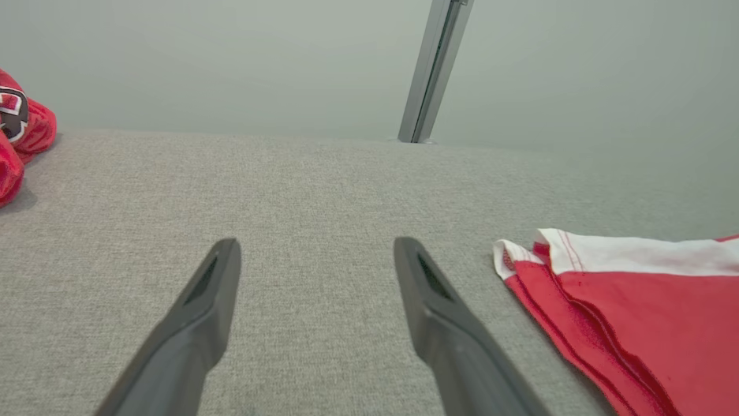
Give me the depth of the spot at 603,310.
20.7 centimetres

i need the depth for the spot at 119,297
17.7 centimetres

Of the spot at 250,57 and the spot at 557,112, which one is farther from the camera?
the spot at 557,112

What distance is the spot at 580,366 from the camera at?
19.3 centimetres

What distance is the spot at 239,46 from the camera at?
56.3 centimetres

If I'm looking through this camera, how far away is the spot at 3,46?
48.0 centimetres

